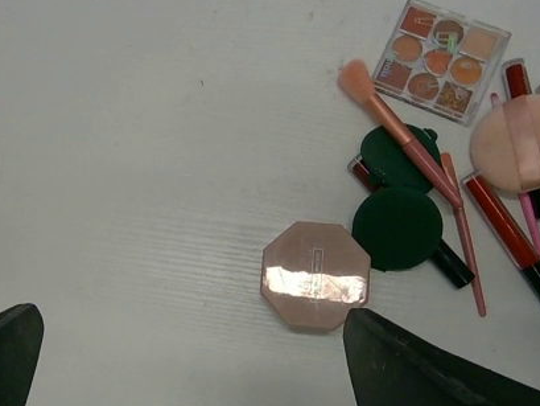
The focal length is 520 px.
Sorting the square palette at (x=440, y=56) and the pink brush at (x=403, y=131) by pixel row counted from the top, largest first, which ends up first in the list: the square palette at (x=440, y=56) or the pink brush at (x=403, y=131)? the pink brush
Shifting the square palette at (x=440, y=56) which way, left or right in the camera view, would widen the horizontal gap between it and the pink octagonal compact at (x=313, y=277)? right
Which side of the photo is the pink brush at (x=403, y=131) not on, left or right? left
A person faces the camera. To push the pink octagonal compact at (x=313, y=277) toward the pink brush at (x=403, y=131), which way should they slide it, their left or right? left
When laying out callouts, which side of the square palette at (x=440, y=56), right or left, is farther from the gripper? right
